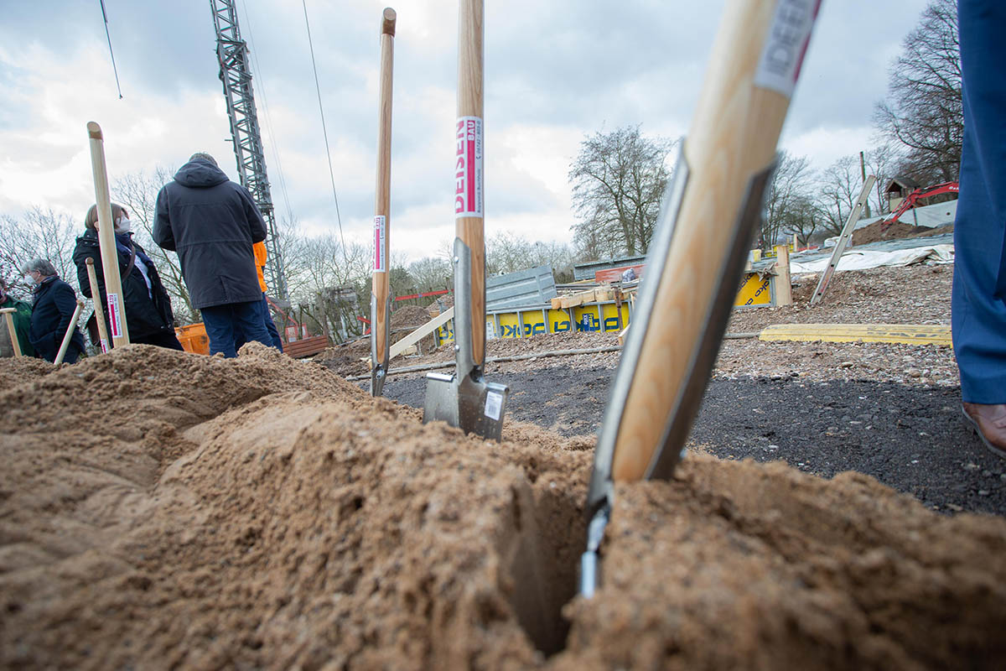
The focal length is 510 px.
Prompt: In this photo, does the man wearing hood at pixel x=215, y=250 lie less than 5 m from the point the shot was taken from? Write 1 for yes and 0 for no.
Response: 1

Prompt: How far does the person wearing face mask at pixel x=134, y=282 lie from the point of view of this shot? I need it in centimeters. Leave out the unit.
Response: 315

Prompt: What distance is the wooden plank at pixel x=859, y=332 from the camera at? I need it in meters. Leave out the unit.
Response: 3.82

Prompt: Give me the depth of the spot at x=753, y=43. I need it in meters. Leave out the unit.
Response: 0.97

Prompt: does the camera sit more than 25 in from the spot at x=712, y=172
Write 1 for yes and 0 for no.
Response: 1

